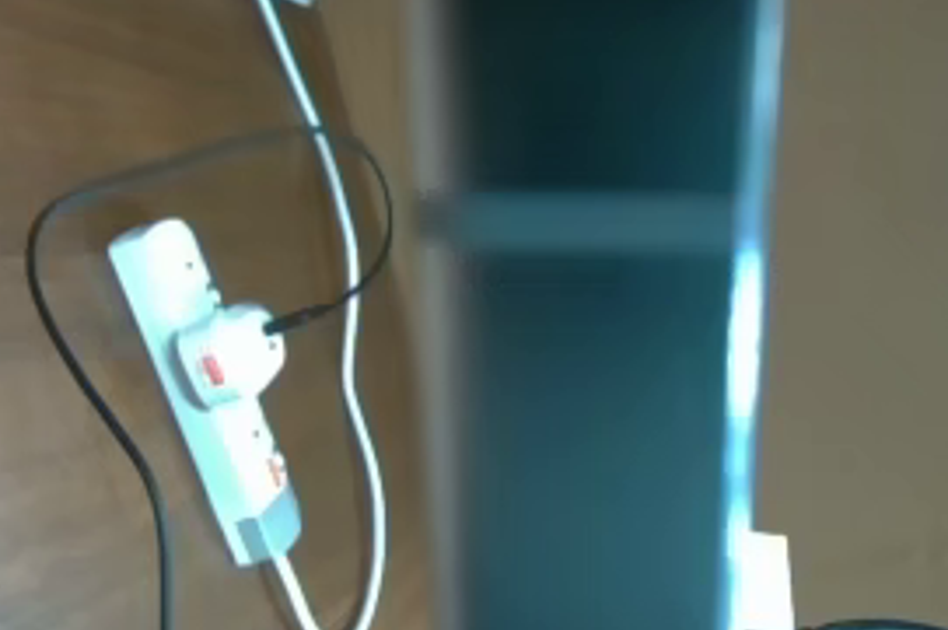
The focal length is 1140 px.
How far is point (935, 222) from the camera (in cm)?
95.5
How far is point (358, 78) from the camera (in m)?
1.007
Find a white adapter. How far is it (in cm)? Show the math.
Location: (215, 355)
Opposite edges: (164, 222), (293, 544)
Apparent size = √((293 − 164)² + (544 − 222)²) = 347 px
Physical size ≈ 20.5 cm
Distance from the camera = focal length × physical size ÷ apparent size = 1140 × 20.5 ÷ 347 = 67.3 cm
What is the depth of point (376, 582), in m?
0.832
